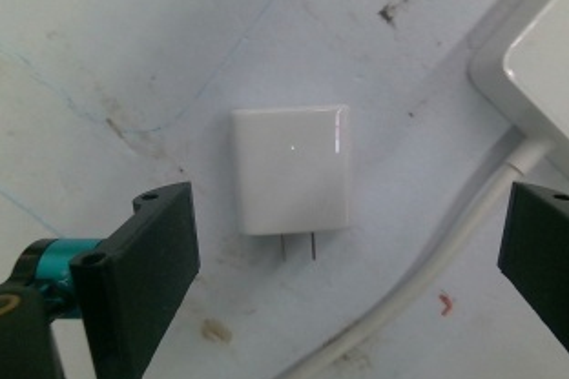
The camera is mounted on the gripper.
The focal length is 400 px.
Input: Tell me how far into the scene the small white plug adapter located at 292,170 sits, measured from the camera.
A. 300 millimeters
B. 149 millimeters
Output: B
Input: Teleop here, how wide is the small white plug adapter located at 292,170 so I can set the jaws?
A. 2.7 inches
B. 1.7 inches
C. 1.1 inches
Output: B
